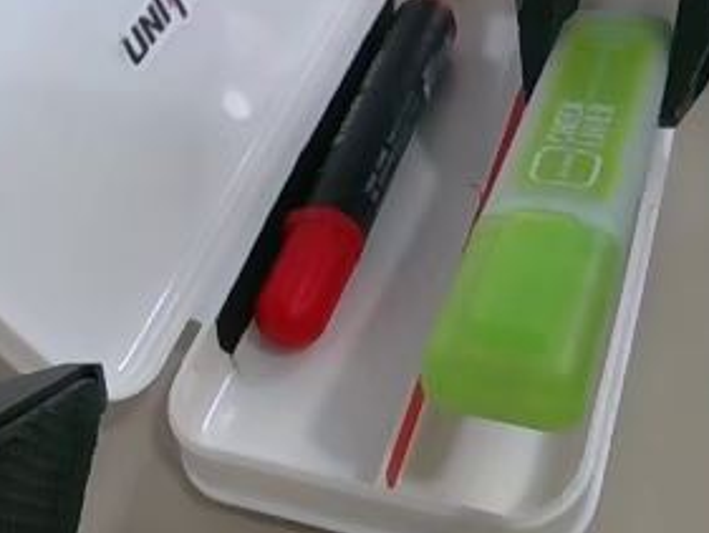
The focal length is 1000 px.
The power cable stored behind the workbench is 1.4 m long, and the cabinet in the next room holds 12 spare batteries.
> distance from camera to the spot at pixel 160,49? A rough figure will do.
240 millimeters
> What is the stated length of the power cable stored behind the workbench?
1.4 m
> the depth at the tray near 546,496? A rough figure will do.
197 millimeters
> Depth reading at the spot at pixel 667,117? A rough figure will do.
220 millimeters
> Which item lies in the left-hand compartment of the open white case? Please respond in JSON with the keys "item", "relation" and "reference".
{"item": "black marker with a red cap", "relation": "in", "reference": "open white case"}
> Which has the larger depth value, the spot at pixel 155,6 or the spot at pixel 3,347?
the spot at pixel 155,6
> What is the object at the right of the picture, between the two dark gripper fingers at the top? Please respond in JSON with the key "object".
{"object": "green highlighter"}
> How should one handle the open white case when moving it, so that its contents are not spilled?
Keep it level and support its base.
